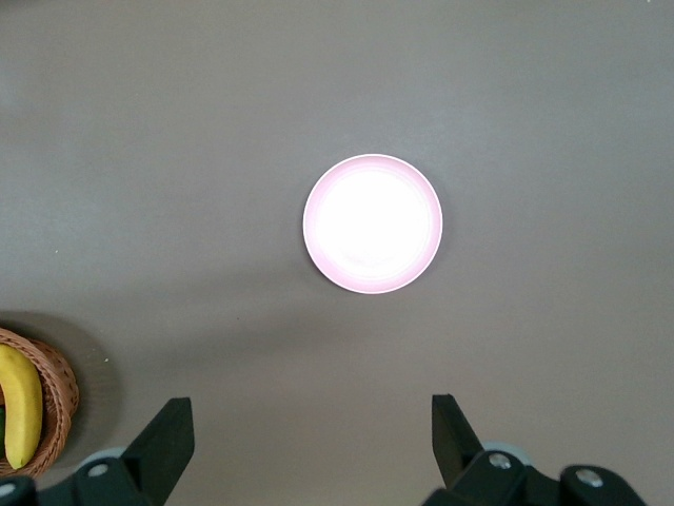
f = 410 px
Estimate how far from the lens the spot at pixel (x=181, y=427) is. In cm, please. Just the number.
13.9
Calculate the distance from the spot at pixel (x=378, y=289) to the spot at pixel (x=507, y=405). In cm, please. Just the number.
28.0
Tell me the distance between the camera and the spot at pixel (x=211, y=384). In cm, please. Just the number.
62.8
Please give distance of the spot at pixel (x=181, y=427) from the spot at pixel (x=211, y=384). In cm, please. Just the number.
52.9
Find the real distance, not the image one, between the spot at pixel (x=510, y=435) and the spot at pixel (x=565, y=447). In cm, please. Just the number.
9.1
